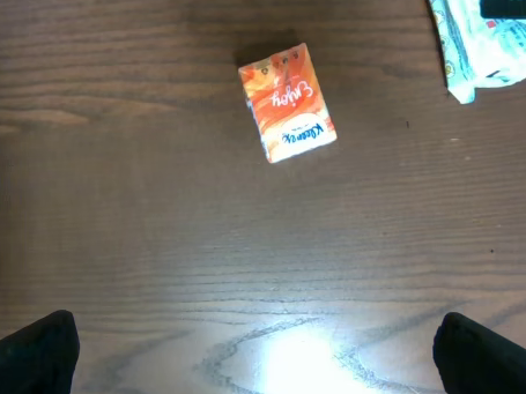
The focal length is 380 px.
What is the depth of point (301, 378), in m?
0.306
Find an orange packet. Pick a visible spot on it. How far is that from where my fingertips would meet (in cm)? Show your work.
Where the fingertips would meet: at (250, 334), depth ~ 9.5 cm
Orange packet: at (288, 108), depth ~ 27.0 cm
Ahead = object depth - fingertip depth = 27.0 - 9.5 = 17.5 cm
Right of the fingertips ~ 2.6 cm
Down from the fingertips ~ -10.1 cm
Distance = sqrt(ahead**2 + right**2 + down**2) = sqrt(17.5**2 + 2.6**2 + (-10.1)**2) = 20.4 cm
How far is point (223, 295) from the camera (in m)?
0.309
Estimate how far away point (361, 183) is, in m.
0.300
